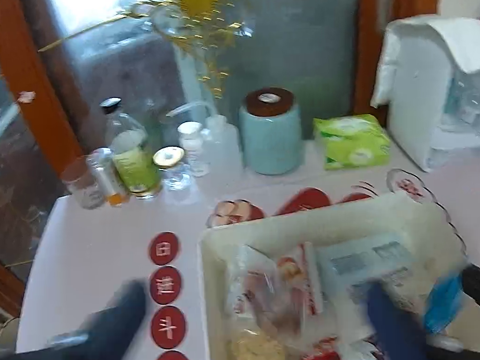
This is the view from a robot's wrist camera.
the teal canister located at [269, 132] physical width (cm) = 11
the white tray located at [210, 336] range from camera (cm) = 26
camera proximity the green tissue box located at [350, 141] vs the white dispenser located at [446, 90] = white dispenser
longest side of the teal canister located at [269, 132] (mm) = 157
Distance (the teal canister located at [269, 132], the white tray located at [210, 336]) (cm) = 32
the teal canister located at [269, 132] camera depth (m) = 0.45
